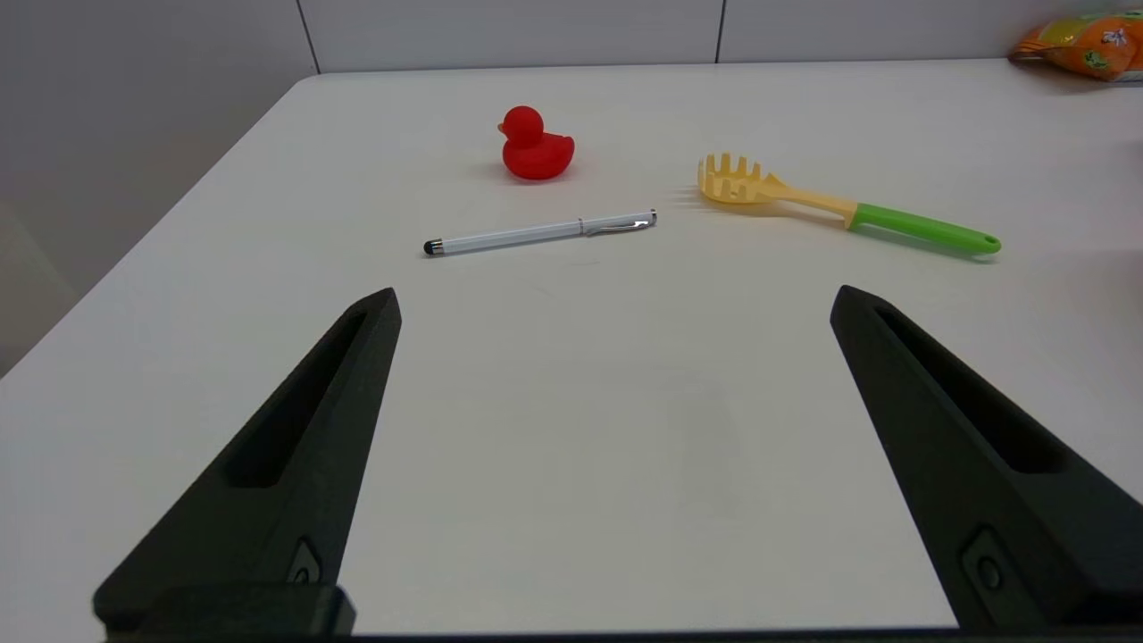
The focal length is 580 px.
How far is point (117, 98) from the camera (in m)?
0.585
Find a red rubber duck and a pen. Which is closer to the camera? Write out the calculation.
Red rubber duck: pixel (534, 147), depth ~ 39.1 cm
Pen: pixel (541, 233), depth ~ 34.3 cm
Compare the depths: 34.3 < 39.1
Closer to the camera: pen
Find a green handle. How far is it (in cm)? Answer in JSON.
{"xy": [917, 228], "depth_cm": 32.6}
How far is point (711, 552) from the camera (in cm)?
19.7
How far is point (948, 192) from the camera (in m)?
0.381
